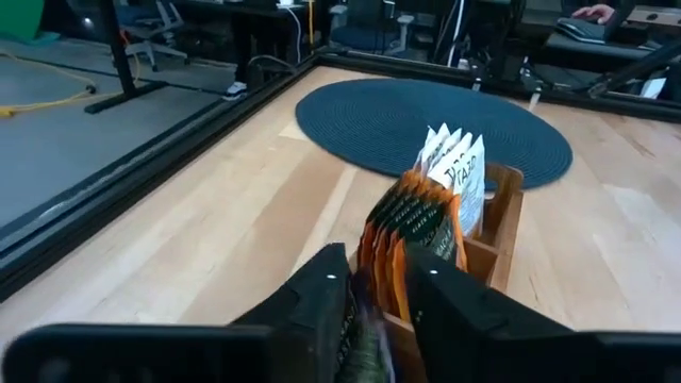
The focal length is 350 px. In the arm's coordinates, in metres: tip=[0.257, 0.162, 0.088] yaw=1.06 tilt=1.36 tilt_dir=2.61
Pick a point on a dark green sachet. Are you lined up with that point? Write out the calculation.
Dark green sachet: at (365, 335)
Going straight down, the gripper lands at: (361, 336)
Gap right in the image ≈ 0.002 m
Gap up in the image ≈ 0.001 m
Image right, in the arm's axes = (cos(yaw), sin(yaw)) = (cos(1.06), sin(1.06)) = (0.489, 0.872)
Image up, in the arm's axes = (-sin(yaw), cos(yaw)) = (-0.872, 0.489)
Move = gap right × image right + gap up × image up = 0.002 × (0.489, 0.872) + 0.001 × (-0.872, 0.489) = (0.000, 0.002) m
Target = tip + move = (0.257, 0.162) + (0.000, 0.002) = (0.257, 0.164) m
Distance to move = √(0.000² + 0.002²) = 0.002 m
Lined up (within 0.02 m)? 0.002 < 0.02, so yes
